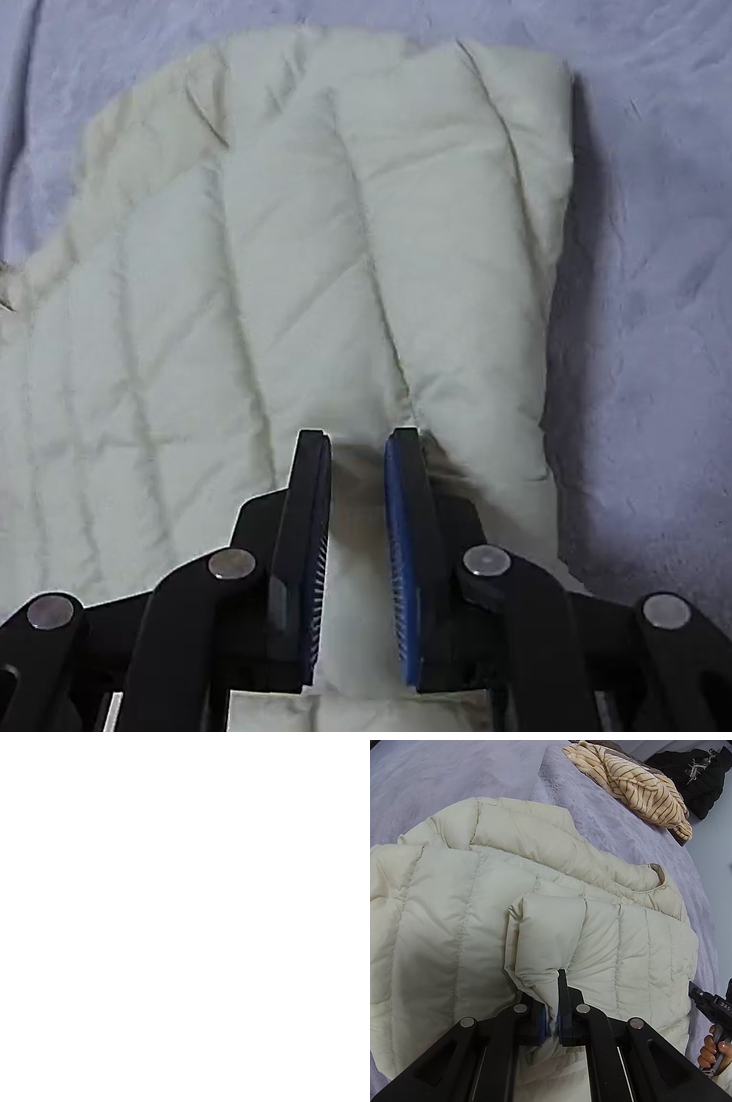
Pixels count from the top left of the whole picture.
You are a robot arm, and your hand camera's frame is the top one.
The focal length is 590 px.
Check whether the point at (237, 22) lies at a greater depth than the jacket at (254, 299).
yes
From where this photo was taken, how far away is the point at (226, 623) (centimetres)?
7.4 centimeters
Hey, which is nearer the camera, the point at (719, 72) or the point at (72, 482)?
the point at (719, 72)
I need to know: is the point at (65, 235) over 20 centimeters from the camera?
yes
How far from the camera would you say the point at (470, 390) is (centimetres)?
11.6 centimeters
